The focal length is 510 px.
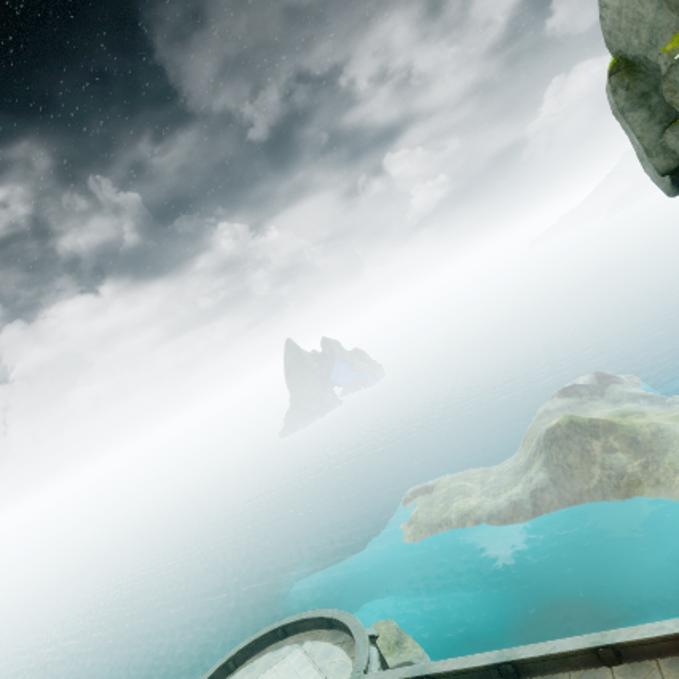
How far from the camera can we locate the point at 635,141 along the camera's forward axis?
1423 cm

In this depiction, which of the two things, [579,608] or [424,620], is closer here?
[579,608]

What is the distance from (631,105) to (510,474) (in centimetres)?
5764

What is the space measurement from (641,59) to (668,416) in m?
55.7

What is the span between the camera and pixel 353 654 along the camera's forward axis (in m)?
26.7

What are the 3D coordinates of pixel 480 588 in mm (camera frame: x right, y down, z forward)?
(13410, 24653, 50406)

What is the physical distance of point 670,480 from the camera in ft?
156

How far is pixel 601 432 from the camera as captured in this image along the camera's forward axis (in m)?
54.2

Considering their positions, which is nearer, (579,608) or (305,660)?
(305,660)

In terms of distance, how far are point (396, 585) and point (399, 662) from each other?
21.1 m

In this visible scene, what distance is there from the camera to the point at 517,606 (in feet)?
155

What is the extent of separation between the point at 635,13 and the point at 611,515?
47.9m

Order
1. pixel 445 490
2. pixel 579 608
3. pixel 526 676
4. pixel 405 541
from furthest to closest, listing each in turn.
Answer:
pixel 445 490, pixel 405 541, pixel 579 608, pixel 526 676

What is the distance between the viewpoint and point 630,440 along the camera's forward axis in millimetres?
52432

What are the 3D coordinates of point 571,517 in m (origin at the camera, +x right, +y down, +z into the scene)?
(22.18, 17.69, 52.00)

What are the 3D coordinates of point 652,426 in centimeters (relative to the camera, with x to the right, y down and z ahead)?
(2913, 860, 5206)

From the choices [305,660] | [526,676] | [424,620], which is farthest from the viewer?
[424,620]

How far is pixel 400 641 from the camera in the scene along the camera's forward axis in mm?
38383

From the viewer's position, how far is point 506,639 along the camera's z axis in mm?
44316

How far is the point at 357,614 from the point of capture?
51.7m

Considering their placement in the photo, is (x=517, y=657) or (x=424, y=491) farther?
(x=424, y=491)

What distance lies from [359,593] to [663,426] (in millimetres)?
36608

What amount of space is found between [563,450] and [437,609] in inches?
812
